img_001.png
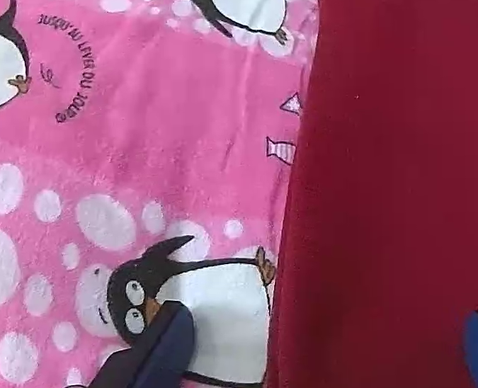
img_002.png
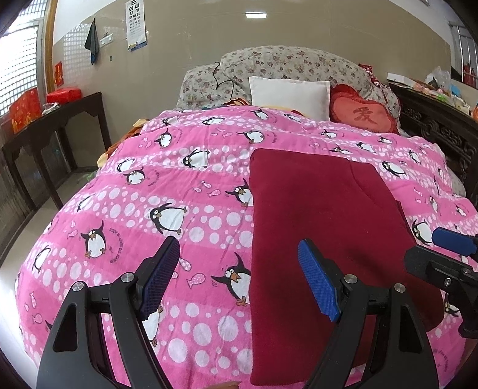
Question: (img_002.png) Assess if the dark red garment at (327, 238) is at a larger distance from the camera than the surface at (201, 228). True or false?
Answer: false

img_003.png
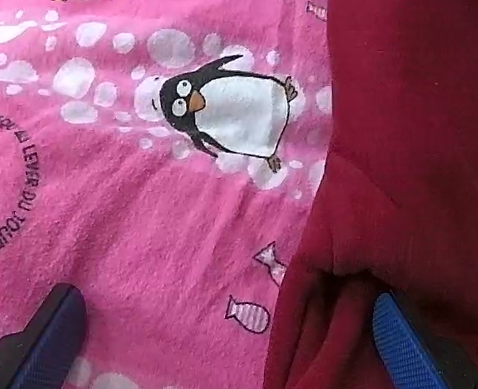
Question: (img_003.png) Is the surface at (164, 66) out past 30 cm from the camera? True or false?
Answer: false

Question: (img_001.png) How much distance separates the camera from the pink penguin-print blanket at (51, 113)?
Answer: 13.6 cm

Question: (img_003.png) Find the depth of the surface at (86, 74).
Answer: 16.3 cm

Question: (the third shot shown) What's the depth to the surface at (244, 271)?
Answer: 13.7 cm

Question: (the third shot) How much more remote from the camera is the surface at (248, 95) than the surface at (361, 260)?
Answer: 4.4 cm

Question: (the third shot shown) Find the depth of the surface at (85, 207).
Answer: 12.8 cm

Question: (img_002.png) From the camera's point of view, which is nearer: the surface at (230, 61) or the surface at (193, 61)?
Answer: the surface at (230, 61)

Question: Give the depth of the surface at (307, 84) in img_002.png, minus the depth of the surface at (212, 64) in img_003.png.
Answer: 60.7 cm

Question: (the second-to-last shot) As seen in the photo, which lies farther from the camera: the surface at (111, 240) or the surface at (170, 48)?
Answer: the surface at (170, 48)

